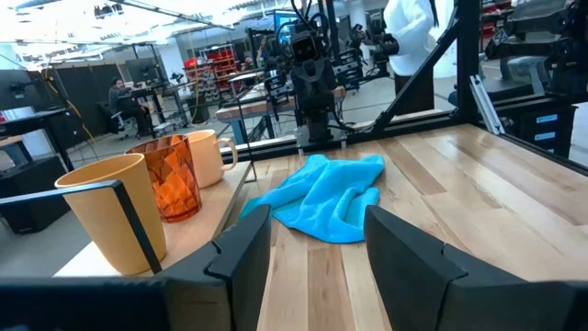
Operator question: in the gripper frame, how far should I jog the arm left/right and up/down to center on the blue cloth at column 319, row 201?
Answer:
right: 2.6 centimeters, then down: 15.7 centimeters
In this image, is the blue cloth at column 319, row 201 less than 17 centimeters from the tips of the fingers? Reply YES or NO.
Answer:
NO
